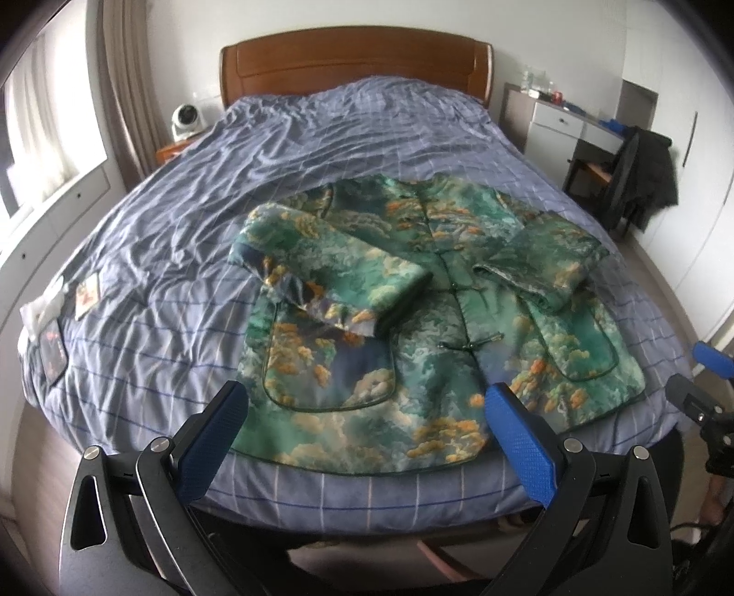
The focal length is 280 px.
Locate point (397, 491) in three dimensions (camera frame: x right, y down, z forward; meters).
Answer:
(0.031, 0.195, 0.245)

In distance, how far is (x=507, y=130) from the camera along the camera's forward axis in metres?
1.64

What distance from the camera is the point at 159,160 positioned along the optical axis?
61.32 inches

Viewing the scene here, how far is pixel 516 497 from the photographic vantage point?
236 millimetres

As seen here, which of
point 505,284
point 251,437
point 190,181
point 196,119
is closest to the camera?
point 251,437

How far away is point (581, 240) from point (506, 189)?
1.090 ft

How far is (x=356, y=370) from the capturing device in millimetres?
292

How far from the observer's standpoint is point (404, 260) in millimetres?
398

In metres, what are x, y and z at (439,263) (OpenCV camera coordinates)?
(0.110, -0.061, 0.425)

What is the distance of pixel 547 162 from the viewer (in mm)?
1499

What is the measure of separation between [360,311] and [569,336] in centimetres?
28.2

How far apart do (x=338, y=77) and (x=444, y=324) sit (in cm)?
188.5

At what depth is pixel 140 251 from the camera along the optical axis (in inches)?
18.83

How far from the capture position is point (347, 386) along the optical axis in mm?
280

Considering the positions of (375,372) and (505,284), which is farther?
(505,284)

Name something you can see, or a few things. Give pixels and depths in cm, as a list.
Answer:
- jacket (413, 330): 32.6 cm
- checked blue duvet (298, 151): 82.9 cm
- bed (321, 495): 24.4 cm
- wooden headboard (353, 69): 137.6 cm

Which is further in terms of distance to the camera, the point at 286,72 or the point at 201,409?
the point at 286,72

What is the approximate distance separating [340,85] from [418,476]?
1889 mm
